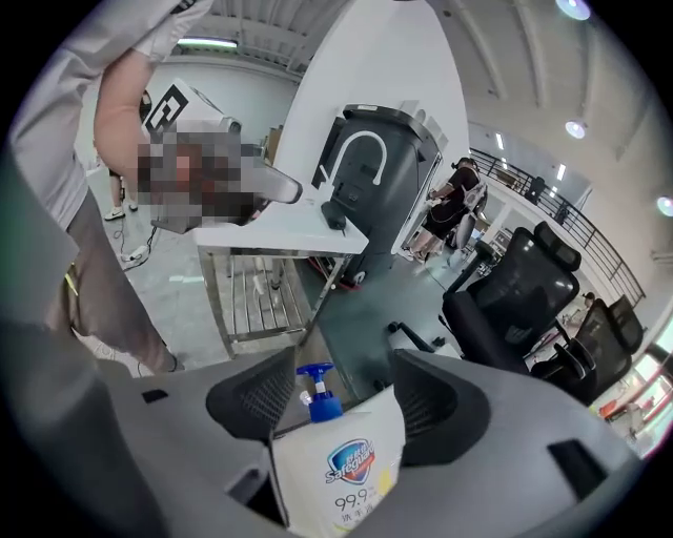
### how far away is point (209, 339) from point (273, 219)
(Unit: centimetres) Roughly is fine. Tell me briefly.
Roughly 86 centimetres.

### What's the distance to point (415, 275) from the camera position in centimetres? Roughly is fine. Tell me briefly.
Its depth is about 171 centimetres.

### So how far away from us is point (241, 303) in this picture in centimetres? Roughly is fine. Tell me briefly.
Depth: 90 centimetres.

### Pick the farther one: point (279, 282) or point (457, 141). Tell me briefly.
The more distant is point (457, 141).

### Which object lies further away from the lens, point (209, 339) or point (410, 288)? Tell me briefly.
Point (410, 288) is farther.

